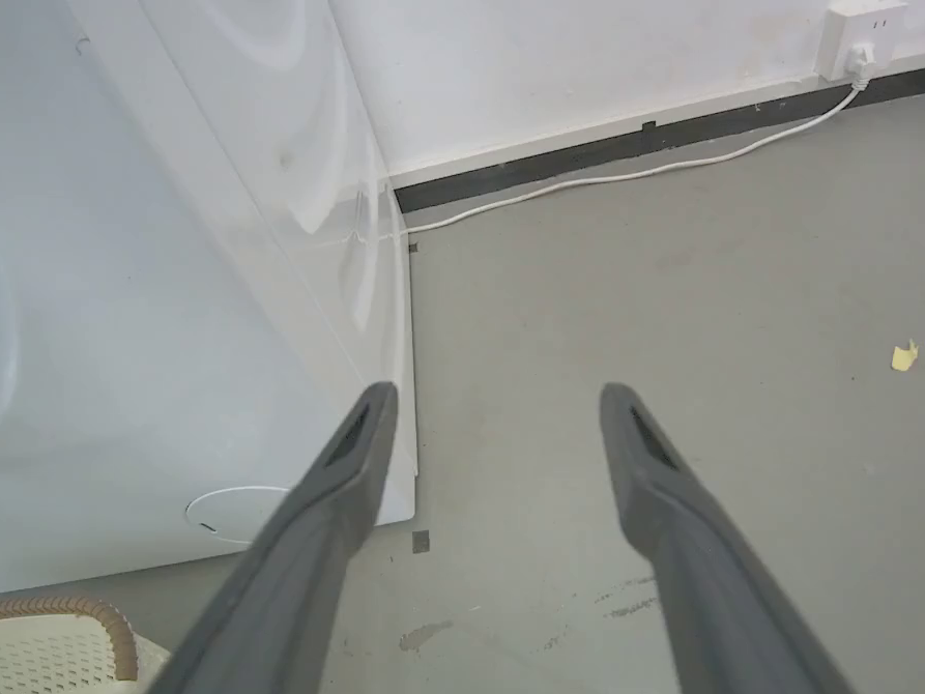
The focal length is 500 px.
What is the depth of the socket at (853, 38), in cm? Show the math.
Physical span ≈ 10.5 cm
Opposite edges: (822, 33), (895, 45)
Apparent span = √((895 − 822)² + (45 − 33)²) = 74 px
Distance from the camera = focal length × physical span ÷ apparent span = 500 × 10.5 ÷ 74 = 70.9 cm
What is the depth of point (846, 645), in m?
0.360
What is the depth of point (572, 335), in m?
0.594
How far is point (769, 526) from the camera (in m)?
0.424
